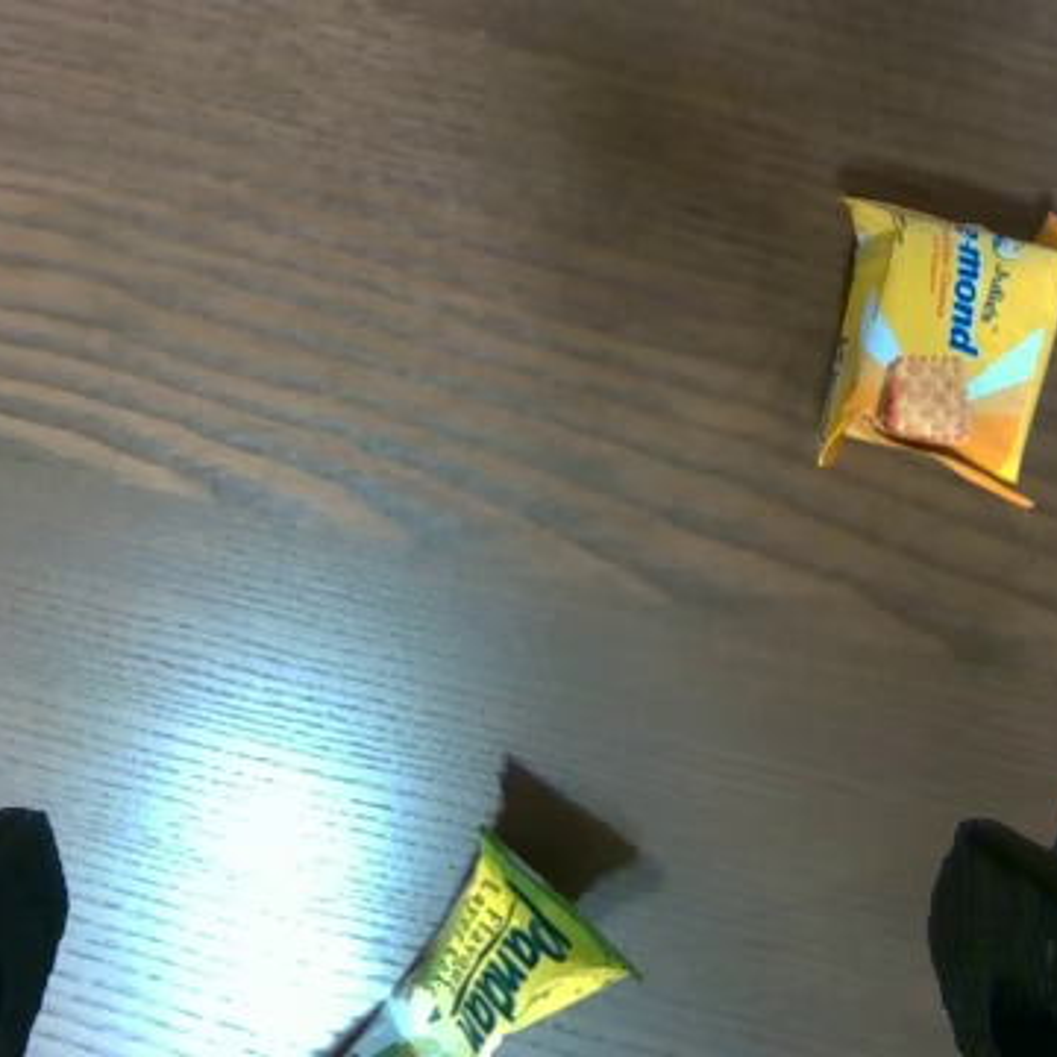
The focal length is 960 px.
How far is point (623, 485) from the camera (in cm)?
27.2
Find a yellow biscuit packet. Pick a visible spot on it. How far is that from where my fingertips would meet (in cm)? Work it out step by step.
Where the fingertips would meet: at (481, 868), depth ~ 9.5 cm
Yellow biscuit packet: at (958, 289), depth ~ 24.0 cm
Ahead = object depth - fingertip depth = 24.0 - 9.5 = 14.5 cm
Right of the fingertips ~ 11.9 cm
Down from the fingertips ~ -9.5 cm
Straight-line distance = sqrt(ahead**2 + right**2 + down**2) = sqrt(14.5**2 + 11.9**2 + (-9.5)**2) = 21.0 cm
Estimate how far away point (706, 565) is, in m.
0.274
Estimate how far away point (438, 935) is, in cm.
26.9
